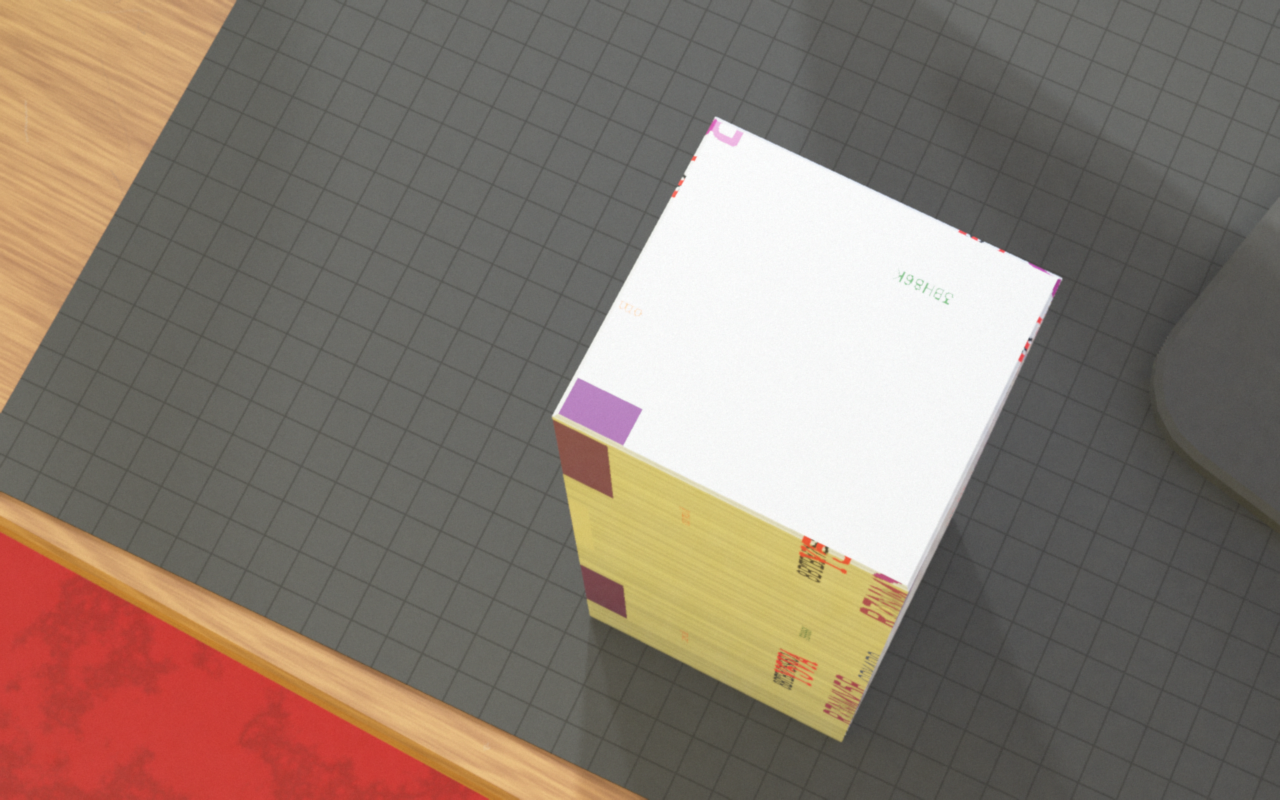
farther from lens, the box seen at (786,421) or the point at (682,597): point at (682,597)
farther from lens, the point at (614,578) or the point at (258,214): point at (258,214)
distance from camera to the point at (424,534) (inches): 24.5
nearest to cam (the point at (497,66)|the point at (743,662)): point at (743,662)
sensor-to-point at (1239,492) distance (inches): 24.2
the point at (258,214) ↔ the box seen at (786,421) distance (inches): 10.2
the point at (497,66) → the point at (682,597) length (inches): 7.7
